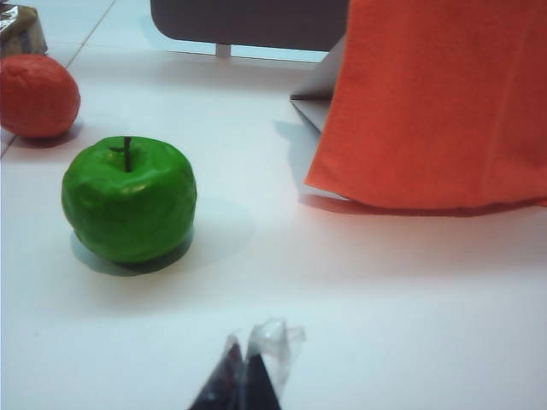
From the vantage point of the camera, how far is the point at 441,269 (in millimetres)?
287

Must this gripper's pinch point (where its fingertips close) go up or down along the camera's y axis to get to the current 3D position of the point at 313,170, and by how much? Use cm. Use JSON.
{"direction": "up", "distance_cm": 6.6}

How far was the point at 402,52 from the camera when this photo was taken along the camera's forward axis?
0.850ft

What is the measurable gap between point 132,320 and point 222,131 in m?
0.242

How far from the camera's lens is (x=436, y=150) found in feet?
1.003

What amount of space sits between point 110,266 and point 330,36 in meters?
0.489

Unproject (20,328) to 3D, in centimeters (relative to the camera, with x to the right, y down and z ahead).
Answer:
(-14.4, 6.8, 21.6)

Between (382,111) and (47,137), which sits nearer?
(382,111)

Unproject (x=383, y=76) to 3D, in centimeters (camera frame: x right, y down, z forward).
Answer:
(6.9, -8.7, 26.2)

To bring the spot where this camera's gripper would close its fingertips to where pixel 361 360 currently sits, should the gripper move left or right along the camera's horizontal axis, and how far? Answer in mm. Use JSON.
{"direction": "right", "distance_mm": 56}

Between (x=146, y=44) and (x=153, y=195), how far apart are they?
0.463 metres

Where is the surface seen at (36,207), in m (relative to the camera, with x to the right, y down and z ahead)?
(-0.183, 0.001, 0.293)

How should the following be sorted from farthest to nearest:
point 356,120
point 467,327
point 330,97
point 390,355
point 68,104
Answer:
point 330,97, point 68,104, point 356,120, point 467,327, point 390,355

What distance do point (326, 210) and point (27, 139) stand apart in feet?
0.929

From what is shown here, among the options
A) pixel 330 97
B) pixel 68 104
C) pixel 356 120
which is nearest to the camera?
pixel 356 120

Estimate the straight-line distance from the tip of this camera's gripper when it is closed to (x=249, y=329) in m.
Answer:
0.142

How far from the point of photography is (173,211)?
9.24 inches

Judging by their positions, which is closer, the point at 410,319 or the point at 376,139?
the point at 410,319

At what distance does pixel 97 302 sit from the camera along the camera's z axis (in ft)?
0.767

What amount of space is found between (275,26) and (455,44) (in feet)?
1.199

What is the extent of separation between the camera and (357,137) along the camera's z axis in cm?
28.2

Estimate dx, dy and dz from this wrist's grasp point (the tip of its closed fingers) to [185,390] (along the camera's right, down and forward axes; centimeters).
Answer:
(-4.0, 5.7, 10.4)

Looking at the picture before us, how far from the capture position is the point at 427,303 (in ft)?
0.854

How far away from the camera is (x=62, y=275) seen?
0.809ft

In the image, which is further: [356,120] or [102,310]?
[356,120]

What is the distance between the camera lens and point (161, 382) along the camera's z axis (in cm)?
20.1

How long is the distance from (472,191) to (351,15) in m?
0.183
